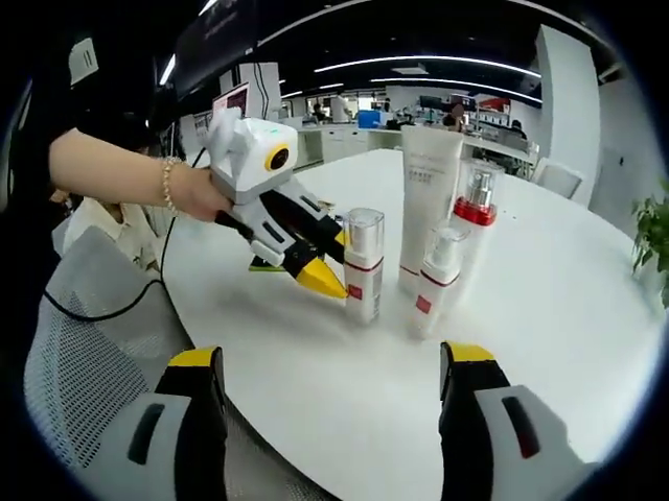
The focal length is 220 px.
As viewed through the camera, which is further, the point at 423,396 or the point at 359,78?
the point at 359,78

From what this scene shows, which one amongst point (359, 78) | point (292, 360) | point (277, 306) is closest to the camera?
point (292, 360)

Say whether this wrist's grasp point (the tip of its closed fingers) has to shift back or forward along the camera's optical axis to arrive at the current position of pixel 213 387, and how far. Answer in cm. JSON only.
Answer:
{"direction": "back", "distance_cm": 5.9}

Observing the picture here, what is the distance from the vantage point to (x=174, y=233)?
480mm

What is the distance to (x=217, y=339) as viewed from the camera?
0.220 meters

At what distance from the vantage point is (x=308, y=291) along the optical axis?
27.9 cm

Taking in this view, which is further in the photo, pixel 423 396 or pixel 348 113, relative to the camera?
pixel 348 113

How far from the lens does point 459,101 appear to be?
134.73 inches

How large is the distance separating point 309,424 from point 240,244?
331 millimetres

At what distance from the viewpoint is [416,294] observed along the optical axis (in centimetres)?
18.3

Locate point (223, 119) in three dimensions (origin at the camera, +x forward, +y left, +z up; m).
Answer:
(0.139, 0.087, 0.106)

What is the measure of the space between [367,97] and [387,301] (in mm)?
6477

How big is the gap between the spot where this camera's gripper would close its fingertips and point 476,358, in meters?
0.076

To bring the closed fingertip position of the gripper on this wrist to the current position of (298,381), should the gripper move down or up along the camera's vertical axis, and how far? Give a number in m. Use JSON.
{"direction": "down", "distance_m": 0.067}

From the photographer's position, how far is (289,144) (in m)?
0.175

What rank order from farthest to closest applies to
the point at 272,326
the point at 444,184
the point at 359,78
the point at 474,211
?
the point at 359,78 → the point at 272,326 → the point at 444,184 → the point at 474,211

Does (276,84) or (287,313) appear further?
(276,84)

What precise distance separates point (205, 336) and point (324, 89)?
251.93 inches

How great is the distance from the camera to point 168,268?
0.347 metres

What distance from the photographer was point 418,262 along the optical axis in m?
0.229

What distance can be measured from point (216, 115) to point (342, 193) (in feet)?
1.439

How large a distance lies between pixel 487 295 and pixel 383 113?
119.29 inches

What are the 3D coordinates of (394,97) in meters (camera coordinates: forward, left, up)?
(4.974, -1.787, 4.360)

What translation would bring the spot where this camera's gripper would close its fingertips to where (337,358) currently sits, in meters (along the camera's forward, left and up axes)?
(0.071, 0.006, -0.050)

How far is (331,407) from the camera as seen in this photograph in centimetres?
15.6

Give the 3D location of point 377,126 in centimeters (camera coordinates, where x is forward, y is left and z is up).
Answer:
(251.7, -60.5, 162.7)

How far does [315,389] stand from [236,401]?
7.7cm
